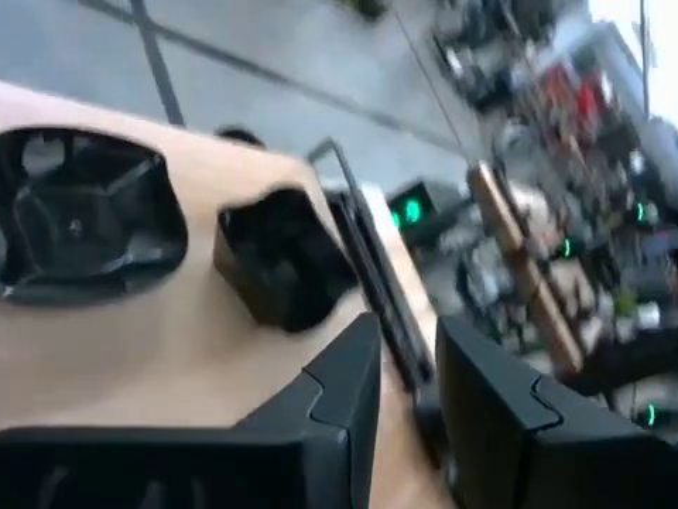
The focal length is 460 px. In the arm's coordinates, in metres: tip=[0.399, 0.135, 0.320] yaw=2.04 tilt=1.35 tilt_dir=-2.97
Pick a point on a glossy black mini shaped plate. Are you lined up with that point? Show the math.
Glossy black mini shaped plate: pixel (81, 224)
Going straight down, the gripper lands at: (67, 501)
Error right in the image ≈ -0.058 m (as if seen from straight overhead; perspective puts the point's pixel right of the landing spot)
Error up in the image ≈ 0.096 m
Image right, in the arm's axes = (cos(yaw), sin(yaw)) = (cos(2.04), sin(2.04)) = (-0.452, 0.892)
Image up, in the arm's axes = (-sin(yaw), cos(yaw)) = (-0.892, -0.452)
Move = error right × image right + error up × image up = -0.058 × (-0.452, 0.892) + 0.096 × (-0.892, -0.452) = (-0.059, -0.095) m
New position = tip + move = (0.399, 0.135) + (-0.059, -0.095) = (0.340, 0.040) m
Length of the move = √((-0.059)² + (-0.095)²) = 0.112 m
Lined up (within 0.02 m)? 0.112 ≥ 0.02, so no
